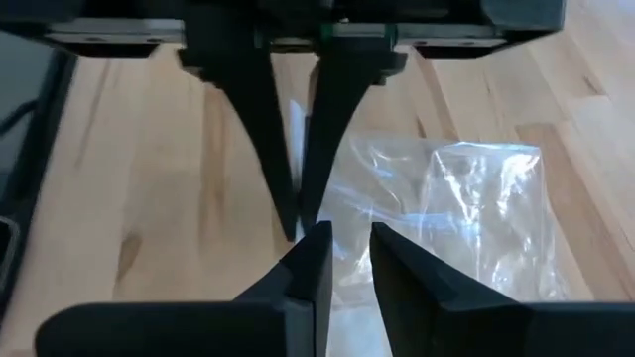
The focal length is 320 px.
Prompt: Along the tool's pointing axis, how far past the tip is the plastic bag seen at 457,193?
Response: about 9 cm

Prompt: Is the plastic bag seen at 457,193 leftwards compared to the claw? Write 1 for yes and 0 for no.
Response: 0

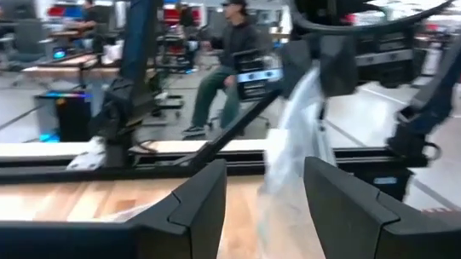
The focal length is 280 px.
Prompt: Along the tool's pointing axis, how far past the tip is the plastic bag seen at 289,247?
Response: about 18 cm

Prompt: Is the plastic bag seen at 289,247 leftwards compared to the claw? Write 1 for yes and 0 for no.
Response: 0

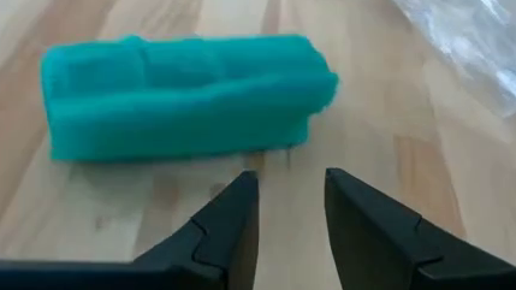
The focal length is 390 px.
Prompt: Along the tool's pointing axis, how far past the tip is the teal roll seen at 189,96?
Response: about 4 cm

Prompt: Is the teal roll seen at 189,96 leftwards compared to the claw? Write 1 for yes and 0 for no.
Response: 1

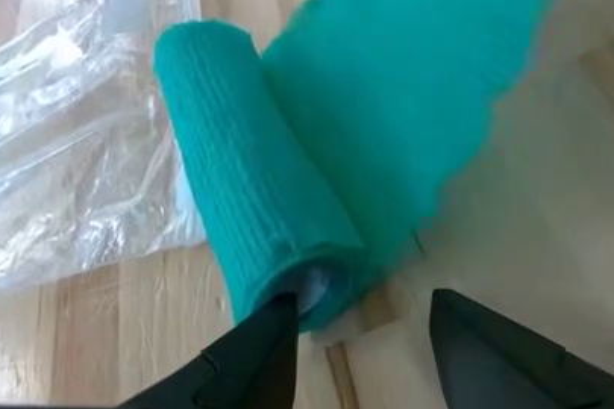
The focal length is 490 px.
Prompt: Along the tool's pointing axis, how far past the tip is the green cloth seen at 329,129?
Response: about 5 cm

